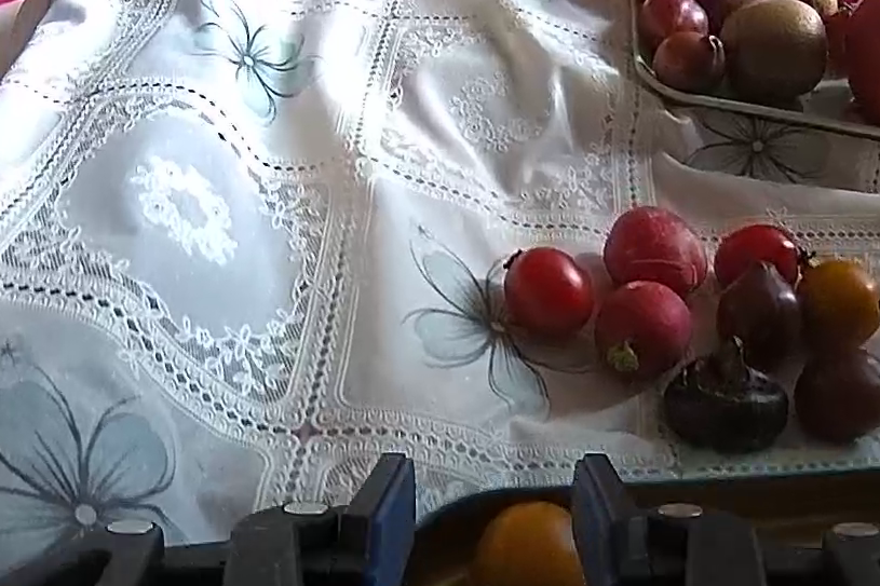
(1) gripper aperture needed for the red fruit @ [651, 246]?
Solution: About 4.2cm
